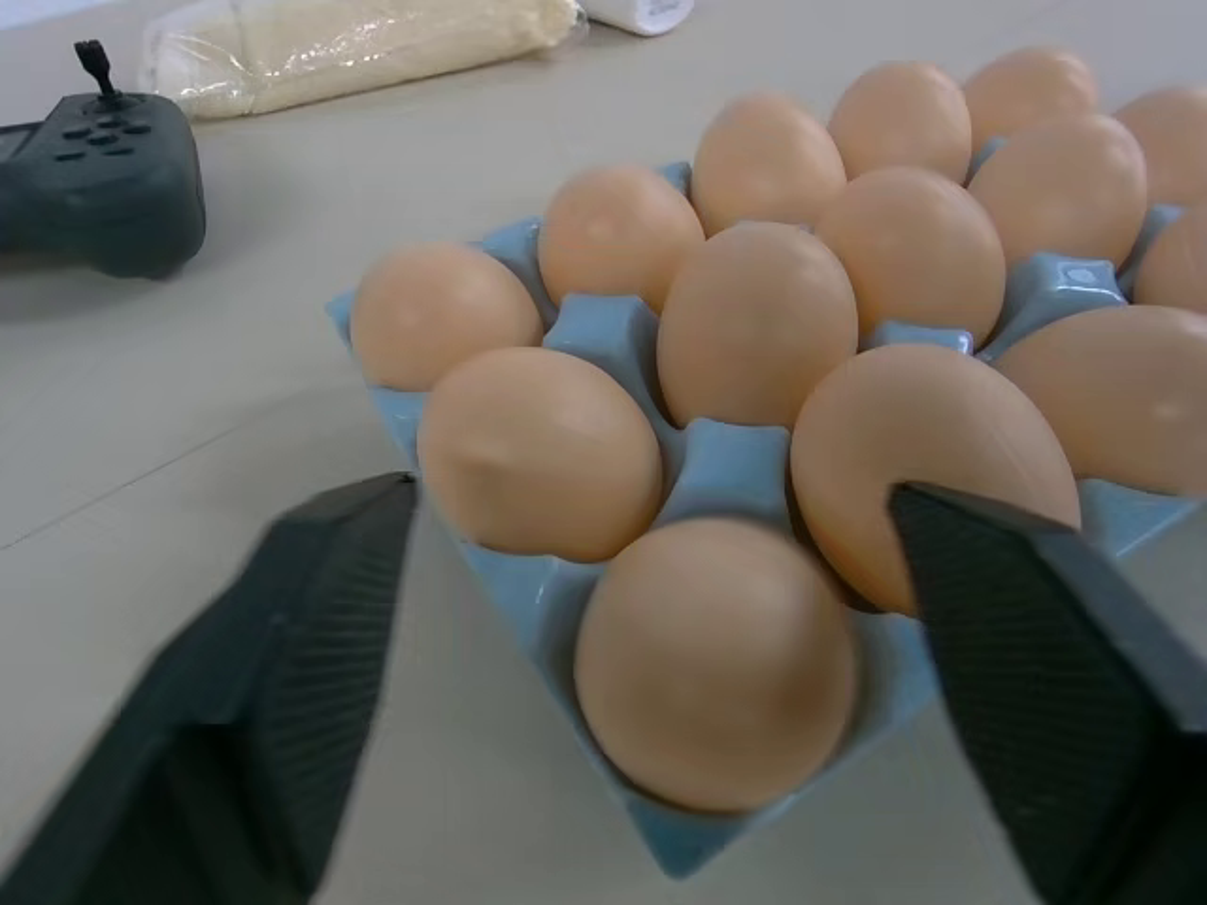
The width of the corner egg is 4 centimeters.
